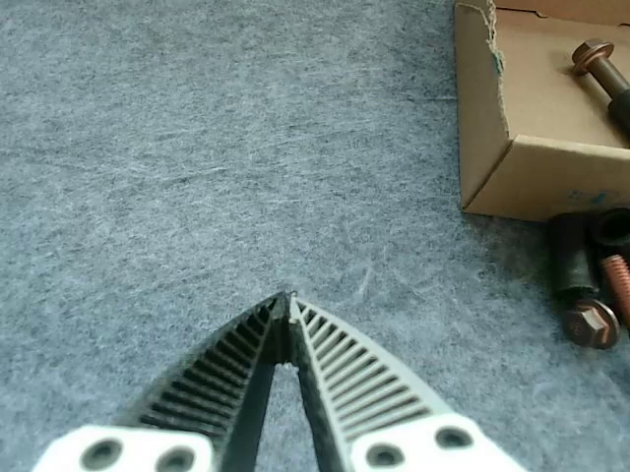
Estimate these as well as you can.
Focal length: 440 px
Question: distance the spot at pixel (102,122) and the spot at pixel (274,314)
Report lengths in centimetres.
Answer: About 15.5 centimetres.

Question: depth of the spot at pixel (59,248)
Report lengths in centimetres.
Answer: About 18.8 centimetres.

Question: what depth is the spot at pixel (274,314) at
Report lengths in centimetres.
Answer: About 12.1 centimetres.

